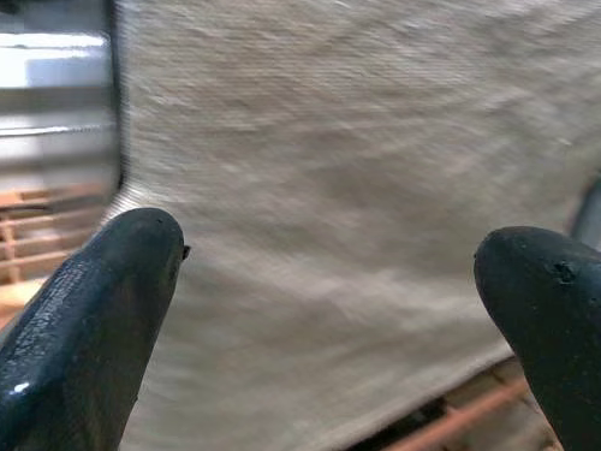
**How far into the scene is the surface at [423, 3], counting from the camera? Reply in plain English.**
Relative to the camera, the surface at [423, 3] sits at a depth of 179 mm.

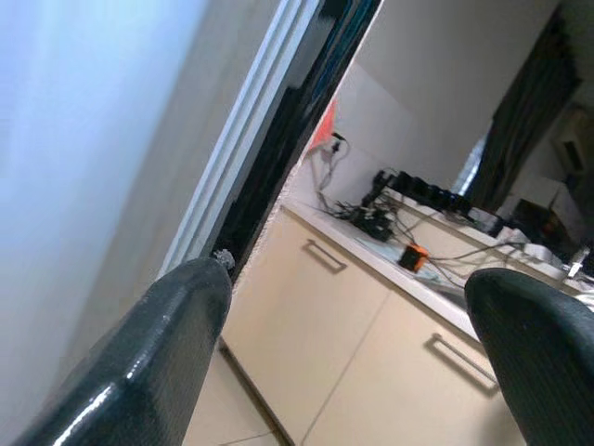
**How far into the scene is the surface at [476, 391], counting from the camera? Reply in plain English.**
Relative to the camera, the surface at [476, 391] sits at a depth of 856 mm.

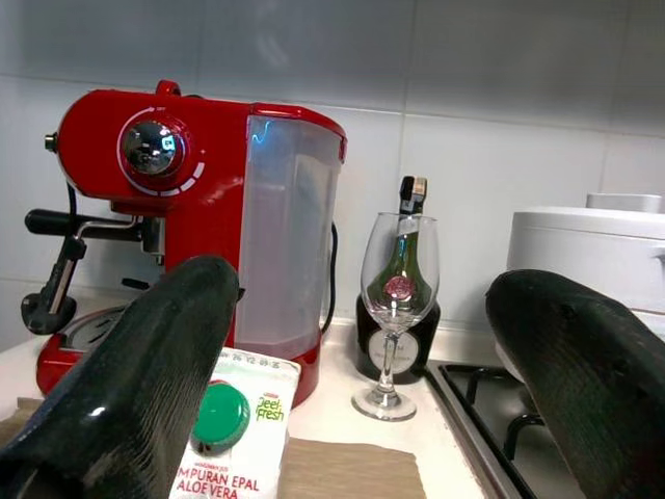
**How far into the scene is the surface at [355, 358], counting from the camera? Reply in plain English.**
Relative to the camera, the surface at [355, 358] sits at a depth of 535 mm.

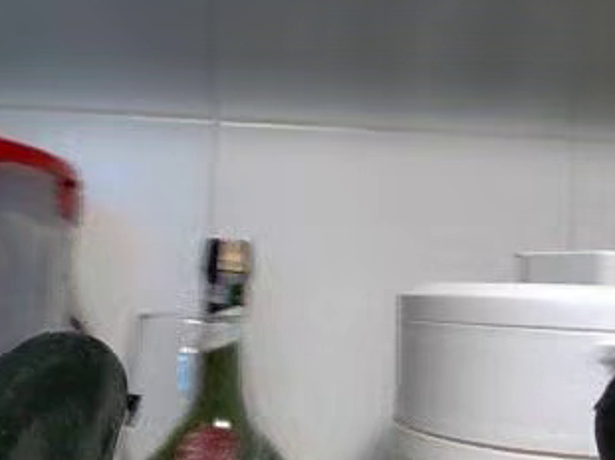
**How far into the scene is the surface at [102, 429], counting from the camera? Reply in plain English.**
Relative to the camera, the surface at [102, 429] sits at a depth of 92 mm.

